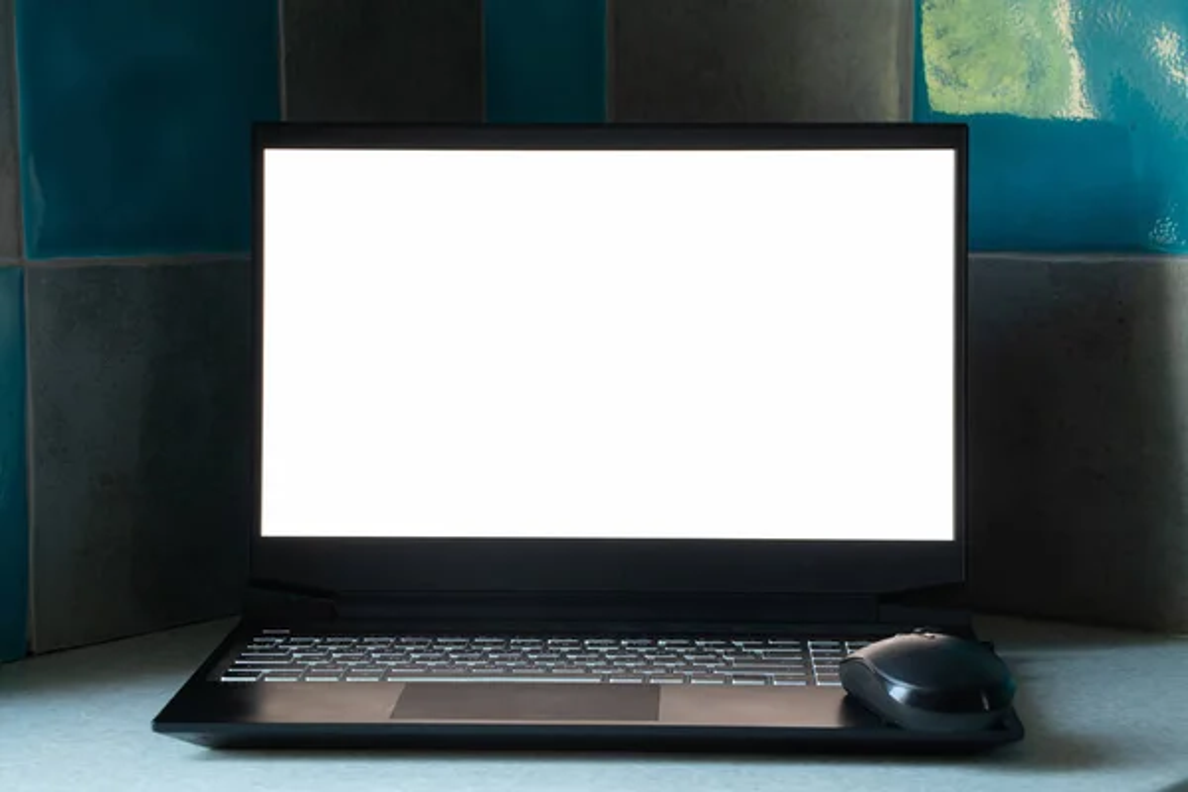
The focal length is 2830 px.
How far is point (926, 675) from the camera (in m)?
1.222
